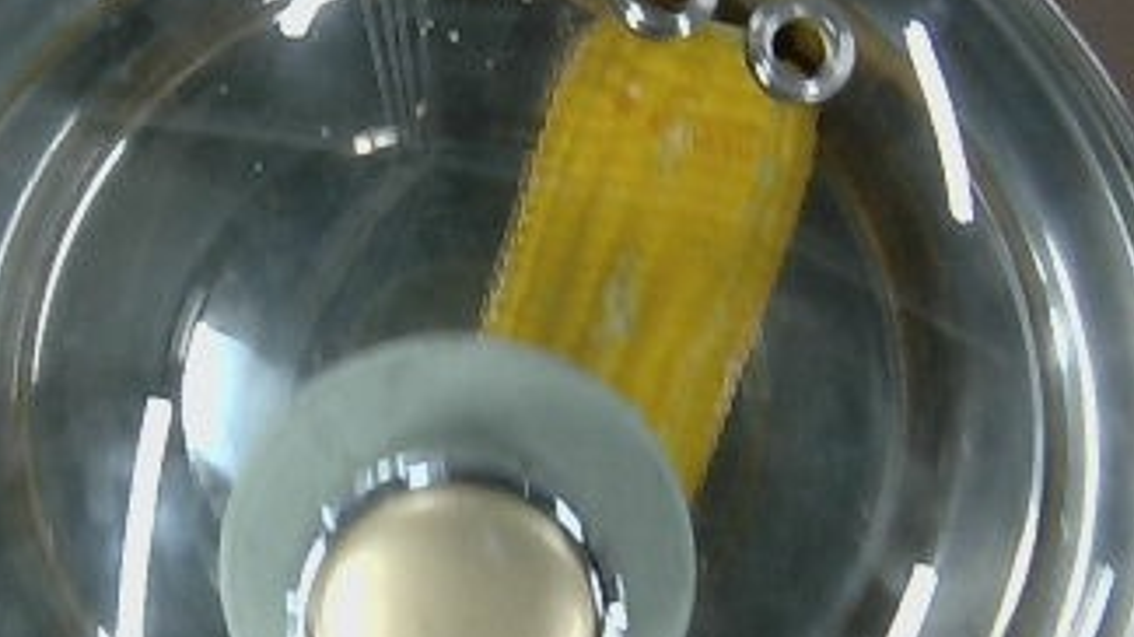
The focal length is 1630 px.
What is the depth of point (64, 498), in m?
0.342
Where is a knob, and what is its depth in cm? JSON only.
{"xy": [460, 621], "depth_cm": 20.7}
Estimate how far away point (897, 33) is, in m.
0.261
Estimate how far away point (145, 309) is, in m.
0.350
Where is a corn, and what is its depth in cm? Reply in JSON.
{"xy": [666, 264], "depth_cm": 30.1}
